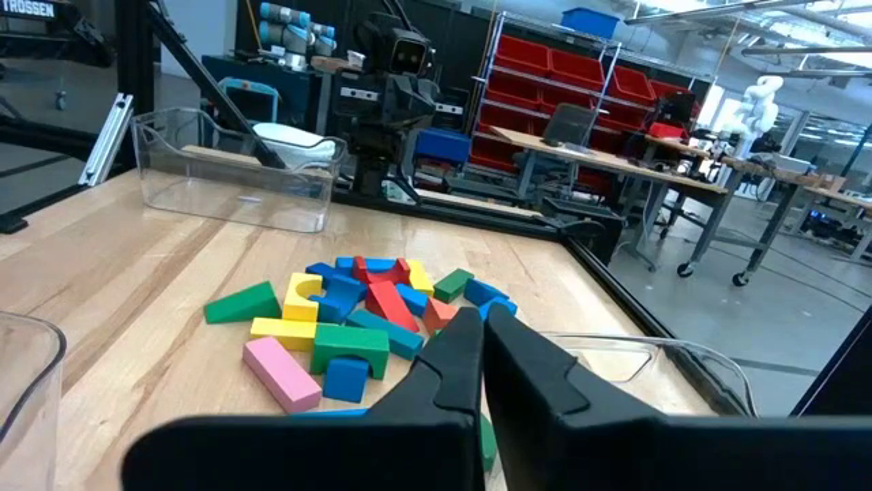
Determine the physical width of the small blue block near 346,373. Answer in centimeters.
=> ~3.1 centimeters.
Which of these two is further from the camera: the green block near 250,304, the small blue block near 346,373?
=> The green block.
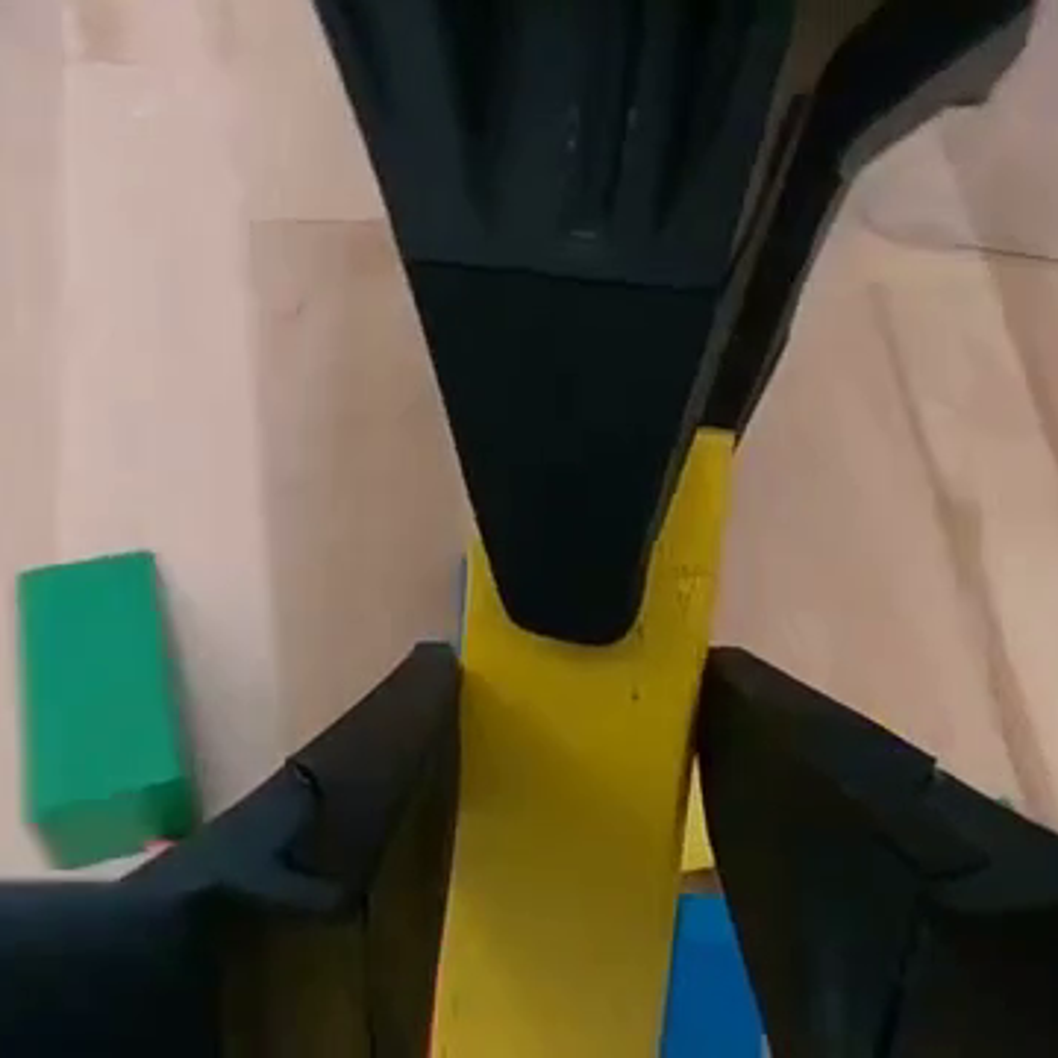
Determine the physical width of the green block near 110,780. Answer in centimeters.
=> ~2.9 centimeters.
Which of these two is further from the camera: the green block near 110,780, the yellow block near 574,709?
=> The green block.
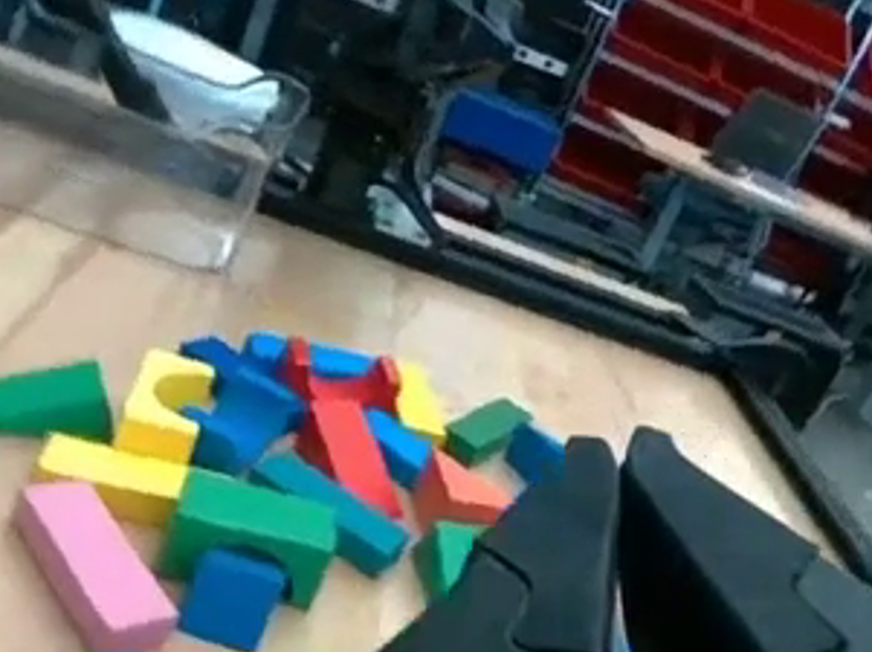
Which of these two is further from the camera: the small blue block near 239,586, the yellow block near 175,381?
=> The yellow block.
